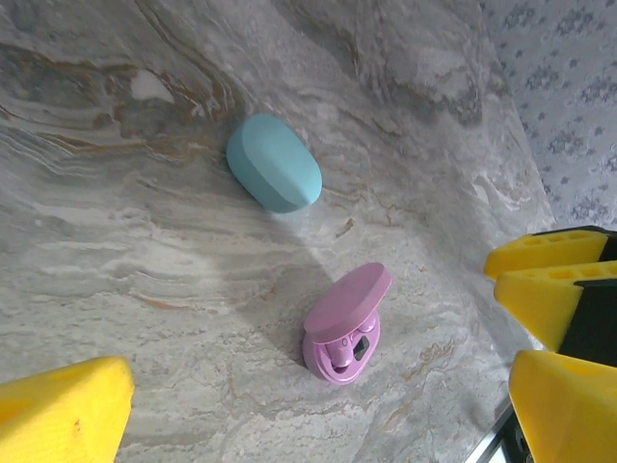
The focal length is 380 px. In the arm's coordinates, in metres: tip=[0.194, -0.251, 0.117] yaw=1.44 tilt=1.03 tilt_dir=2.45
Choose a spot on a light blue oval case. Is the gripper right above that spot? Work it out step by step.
Light blue oval case: pixel (271, 161)
Spot straight below the gripper: (163, 374)
Gap right in the picture ≈ 0.032 m
Gap up in the picture ≈ 0.109 m
Picture right, in the arm's axes = (cos(yaw), sin(yaw)) = (cos(1.44), sin(1.44)) = (0.130, 0.991)
Picture up, in the arm's axes = (-sin(yaw), cos(yaw)) = (-0.991, 0.130)
Move = gap right × picture right + gap up × picture up = 0.032 × (0.130, 0.991) + 0.109 × (-0.991, 0.130) = (-0.104, 0.046) m
Target = tip + move = (0.194, -0.251) + (-0.104, 0.046) = (0.090, -0.205) m
Length of the move = √((-0.104)² + 0.046²) = 0.114 m
Lined up (within 0.02 m)? 0.114 ≥ 0.02, so no
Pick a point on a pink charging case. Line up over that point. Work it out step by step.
Pink charging case: pixel (341, 325)
Spot straight below the gripper: (163, 374)
Gap right in the picture ≈ 0.065 m
Gap up in the picture ≈ 0.023 m
Picture right, in the arm's axes = (cos(yaw), sin(yaw)) = (cos(1.44), sin(1.44)) = (0.130, 0.991)
Picture up, in the arm's axes = (-sin(yaw), cos(yaw)) = (-0.991, 0.130)
Move = gap right × picture right + gap up × picture up = 0.065 × (0.130, 0.991) + 0.023 × (-0.991, 0.130) = (-0.014, 0.067) m
Target = tip + move = (0.194, -0.251) + (-0.014, 0.067) = (0.180, -0.184) m
Length of the move = √((-0.014)² + 0.067²) = 0.068 m
Lined up to begin with (within 0.02 m)? 0.068 ≥ 0.02, so no
